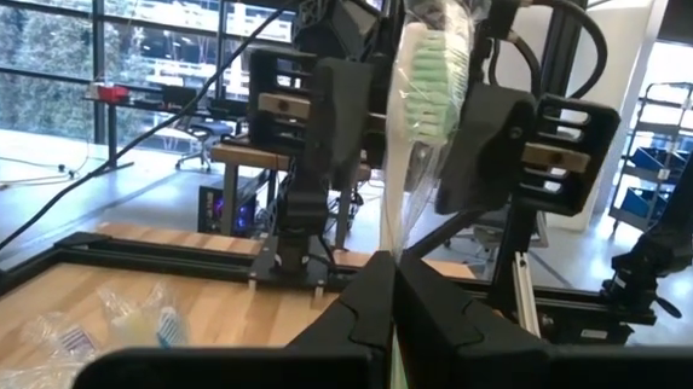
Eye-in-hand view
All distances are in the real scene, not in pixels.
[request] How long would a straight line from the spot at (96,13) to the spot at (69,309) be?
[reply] About 4909 mm.
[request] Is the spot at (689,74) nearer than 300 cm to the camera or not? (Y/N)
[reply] N
